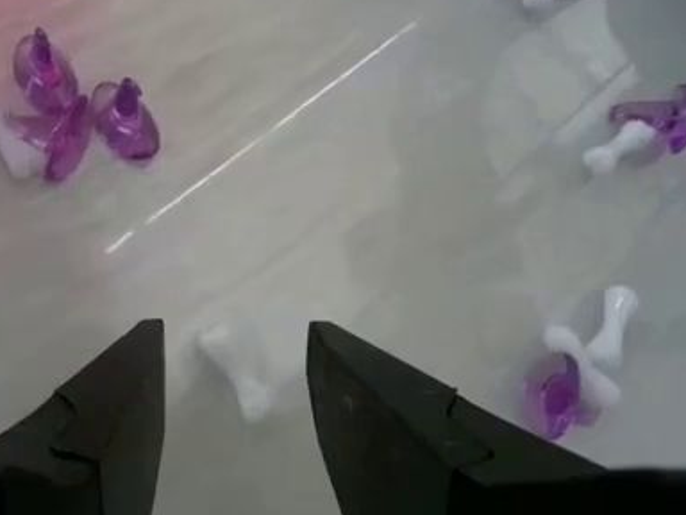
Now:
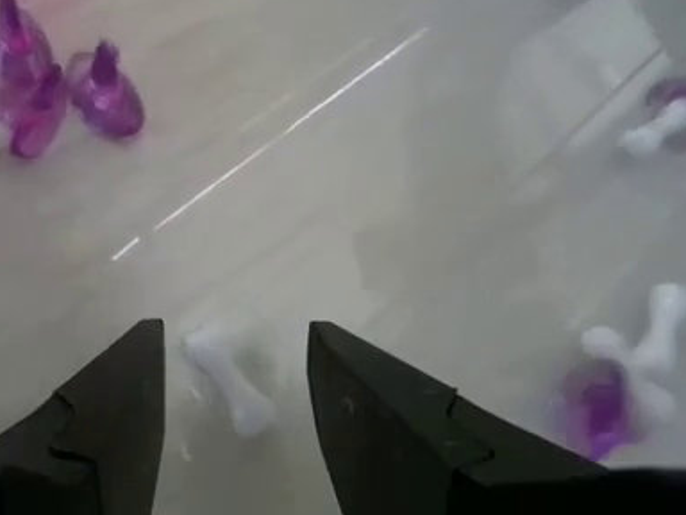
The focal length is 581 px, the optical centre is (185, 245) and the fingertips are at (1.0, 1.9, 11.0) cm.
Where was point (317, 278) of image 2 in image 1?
[311, 277]
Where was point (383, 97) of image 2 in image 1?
[370, 112]
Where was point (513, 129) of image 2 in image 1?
[489, 143]
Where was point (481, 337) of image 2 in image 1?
[457, 331]
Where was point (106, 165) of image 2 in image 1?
[127, 182]
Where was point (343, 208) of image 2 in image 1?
[335, 213]
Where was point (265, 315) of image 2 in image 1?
[265, 314]
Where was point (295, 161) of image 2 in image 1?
[292, 173]
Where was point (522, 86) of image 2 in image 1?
[496, 102]
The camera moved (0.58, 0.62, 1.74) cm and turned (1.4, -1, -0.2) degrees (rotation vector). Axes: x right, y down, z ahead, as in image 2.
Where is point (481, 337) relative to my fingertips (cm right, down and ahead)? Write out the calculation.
Same point in image 1: (457, 331)
Lens distortion: small
Without the rotation = (457, 331) rotated by (-1.4, 1, 0.2) degrees = (470, 347)
Shift in x = 470 - 481 = -11 px
Pixels from centre = 470 - 185 = 285 px
Depth = (focal length * move right - pixels from centre * move ahead) / shift = (581 * 0.58 - 285 * 1.74) / (-11) = (336.98 - 495.9) / (-11) = -158.92 / (-11) = 14.4 cm
Right of the camera = (x - centre x) * depth / focal length = (481 - 185) * 14.4 / 581 = 7.3 cm
Down from the camera = (y - centre y) * depth / focal length = (337 - 245) * 14.4 / 581 = 2.3 cm
From the fingertips = (right, down, depth) - fingertips = (7.3, 2.3, 14.4) - (1.0, 1.9, 11.0) = (6.3, 0.4, 3.4) cm
Between the fingers? no
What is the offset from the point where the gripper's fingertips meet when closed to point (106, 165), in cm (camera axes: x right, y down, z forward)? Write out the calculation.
Same point in image 1: (127, 182)
Lens distortion: small
Without the rotation = (127, 182) rotated by (-1.4, 1, 0.2) degrees = (138, 196)
Shift in x = 138 - 106 = 32 px
Pixels from centre = 138 - 185 = -47 px
Depth = (focal length * move right - pixels from centre * move ahead) / shift = (581 * 0.58 - (-47) * 1.74) / 32 = (336.98 - (-81.78)) / 32 = 418.76 / 32 = 13.1 cm
Right of the camera = (x - centre x) * depth / focal length = (106 - 185) * 13.1 / 581 = -1.8 cm
Down from the camera = (y - centre y) * depth / focal length = (165 - 245) * 13.1 / 581 = -1.8 cm
From the fingertips = (right, down, depth) - fingertips = (-1.8, -1.8, 13.1) - (1.0, 1.9, 11.0) = (-2.8, -3.7, 2.1) cm
Between the fingers? no
